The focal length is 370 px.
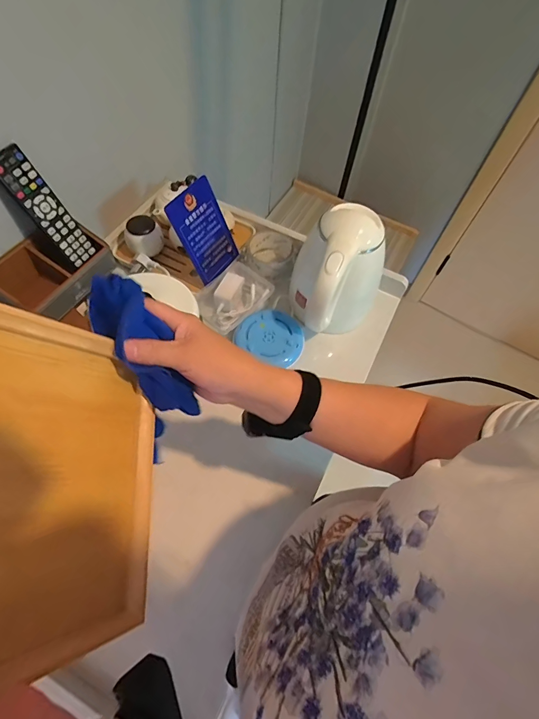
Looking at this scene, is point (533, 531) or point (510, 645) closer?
point (510, 645)

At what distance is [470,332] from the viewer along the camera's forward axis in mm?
1603

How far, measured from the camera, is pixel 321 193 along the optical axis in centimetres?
131.6

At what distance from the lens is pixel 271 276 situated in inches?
25.78

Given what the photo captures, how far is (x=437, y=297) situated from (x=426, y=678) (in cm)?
162.8

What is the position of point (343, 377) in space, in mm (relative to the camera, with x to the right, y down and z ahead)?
(170, 42, 855)

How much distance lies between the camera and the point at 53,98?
0.71 metres

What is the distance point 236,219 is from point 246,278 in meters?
0.14

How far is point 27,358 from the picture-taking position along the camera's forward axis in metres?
0.26

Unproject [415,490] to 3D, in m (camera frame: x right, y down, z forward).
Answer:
(0.097, 0.087, 0.249)

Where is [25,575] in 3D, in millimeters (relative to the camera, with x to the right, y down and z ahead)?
(-155, 137, 237)

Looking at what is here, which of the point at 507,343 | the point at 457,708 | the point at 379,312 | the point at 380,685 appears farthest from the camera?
the point at 507,343

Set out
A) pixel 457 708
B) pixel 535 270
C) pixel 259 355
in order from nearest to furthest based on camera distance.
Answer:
pixel 457 708
pixel 259 355
pixel 535 270

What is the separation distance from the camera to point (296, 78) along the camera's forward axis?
1.04 m

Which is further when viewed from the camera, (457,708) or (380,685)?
(380,685)

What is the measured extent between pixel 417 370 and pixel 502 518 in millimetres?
1788

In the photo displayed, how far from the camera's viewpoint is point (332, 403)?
377mm

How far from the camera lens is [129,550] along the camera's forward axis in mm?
299

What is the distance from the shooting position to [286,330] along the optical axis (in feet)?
1.94

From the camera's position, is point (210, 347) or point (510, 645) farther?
point (210, 347)

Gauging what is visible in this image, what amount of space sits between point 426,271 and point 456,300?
0.17m

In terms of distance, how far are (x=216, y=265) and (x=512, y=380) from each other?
4.806 feet

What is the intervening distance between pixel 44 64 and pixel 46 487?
777 mm
